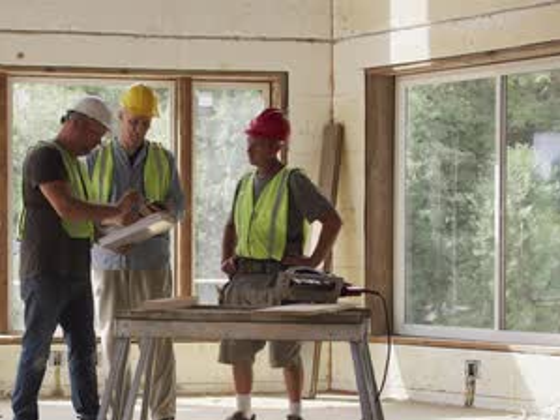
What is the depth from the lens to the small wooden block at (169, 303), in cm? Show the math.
Edges: (142, 305), (197, 301)
Actual size across the line of sight ≈ 24.3 cm
Apparent size = sqrt((197 - 142)^2 + (305 - 301)^2) = 55 px
Focal length ≈ 1170 px
Distance = focal length * actual size / apparent size = 1170 * 24.3 / 55 = 516.9 cm
